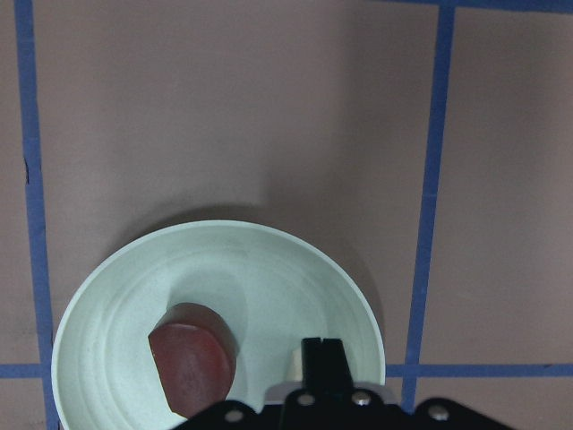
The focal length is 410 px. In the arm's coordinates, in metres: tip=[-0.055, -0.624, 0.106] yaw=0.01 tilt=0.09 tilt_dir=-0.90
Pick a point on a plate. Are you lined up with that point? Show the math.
Plate: at (268, 259)
Where the gripper would land: (299, 278)
Error right in the image ~ -0.019 m
Error up in the image ~ 0.013 m
Image right, in the arm's axes = (cos(yaw), sin(yaw)) = (cos(0.01), sin(0.01)) = (1.000, 0.010)
Image up, in the arm's axes = (-sin(yaw), cos(yaw)) = (-0.010, 1.000)
Move = error right * image right + error up * image up = -0.019 * (1.000, 0.010) + 0.013 * (-0.010, 1.000) = (-0.019, 0.013) m
Goal = tip + move = (-0.055, -0.624) + (-0.019, 0.013) = (-0.074, -0.611) m
Distance to move = sqrt((-0.019)**2 + 0.013**2) = 0.023 m
Lined up (within 0.02 m)? 0.023 >= 0.02, so no
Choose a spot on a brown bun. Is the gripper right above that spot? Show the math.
Brown bun: at (192, 357)
Where the gripper would land: (299, 278)
Error right in the image ~ -0.062 m
Error up in the image ~ -0.032 m
Image right, in the arm's axes = (cos(yaw), sin(yaw)) = (cos(0.01), sin(0.01)) = (1.000, 0.010)
Image up, in the arm's axes = (-sin(yaw), cos(yaw)) = (-0.010, 1.000)
Move = error right * image right + error up * image up = -0.062 * (1.000, 0.010) + (-0.032) * (-0.010, 1.000) = (-0.062, -0.033) m
Goal = tip + move = (-0.055, -0.624) + (-0.062, -0.033) = (-0.117, -0.657) m
Distance to move = sqrt((-0.062)**2 + (-0.033)**2) = 0.070 m
Lined up (within 0.02 m)? 0.070 >= 0.02, so no
